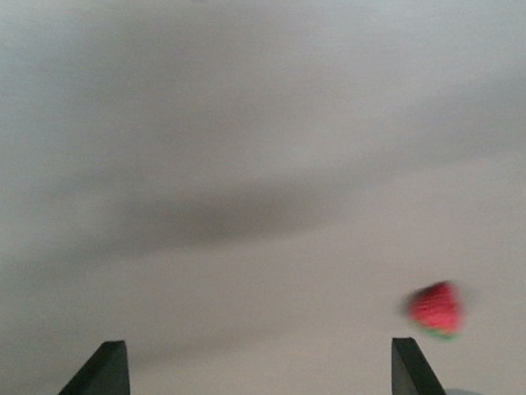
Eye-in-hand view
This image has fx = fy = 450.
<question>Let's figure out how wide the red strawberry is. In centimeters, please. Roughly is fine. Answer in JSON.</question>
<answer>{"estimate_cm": 3}</answer>
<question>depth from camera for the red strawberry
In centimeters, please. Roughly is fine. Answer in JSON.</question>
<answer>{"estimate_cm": 31}</answer>
